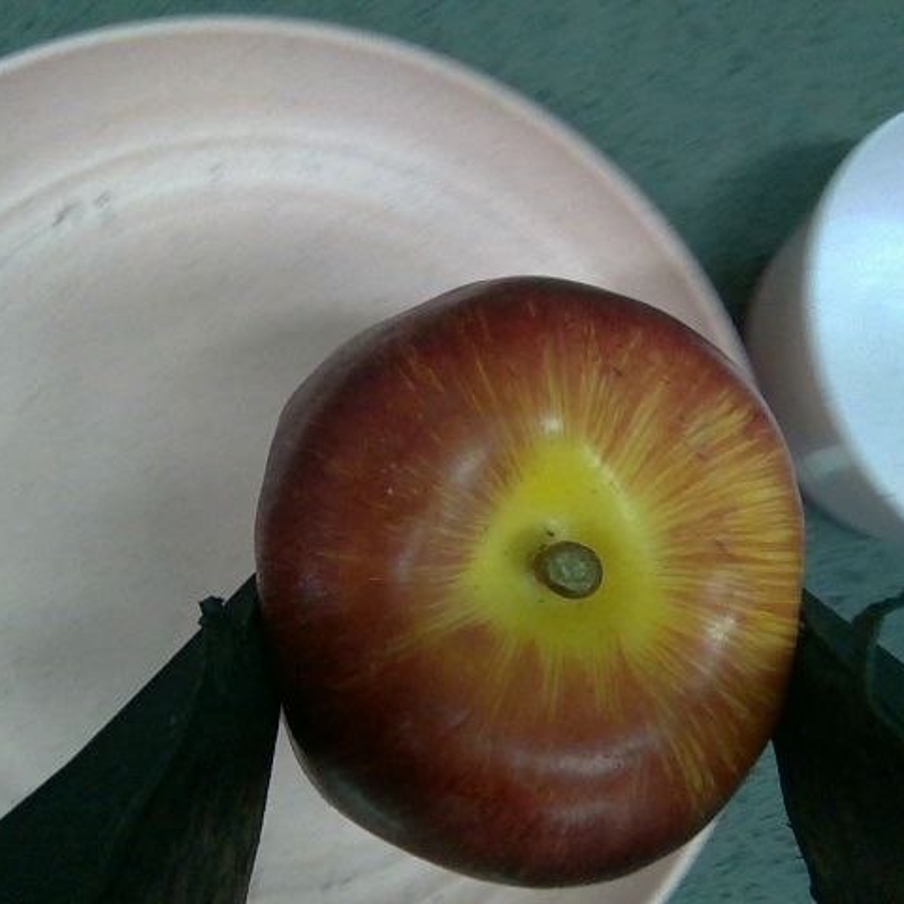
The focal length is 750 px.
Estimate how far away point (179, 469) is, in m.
0.174
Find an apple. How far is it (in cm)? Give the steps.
Position in the image: (530, 522)
Edges: (258, 581), (801, 581)
Size in the image = 801 − 258 = 543 px
Actual size ≈ 6.2 cm
Distance from the camera = focal length × actual size ÷ size in the image = 750 × 6.2 ÷ 543 = 8.6 cm
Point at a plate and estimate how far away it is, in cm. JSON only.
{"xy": [119, 234], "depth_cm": 17.3}
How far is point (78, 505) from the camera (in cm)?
16.8
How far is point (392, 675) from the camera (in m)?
0.079
